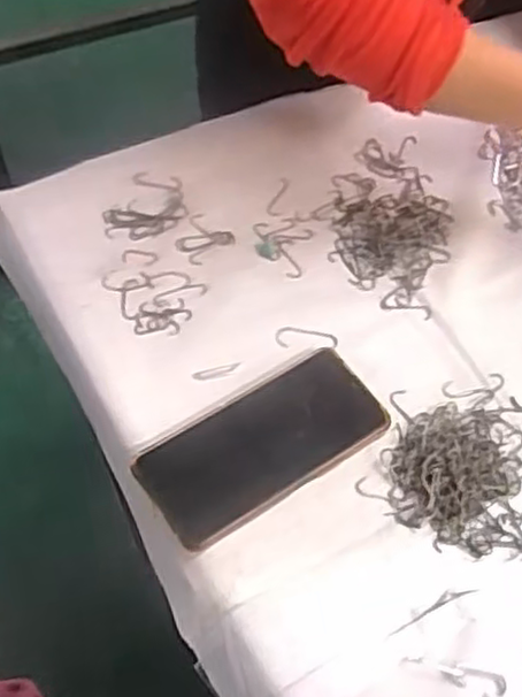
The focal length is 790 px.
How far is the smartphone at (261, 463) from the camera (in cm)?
53.9
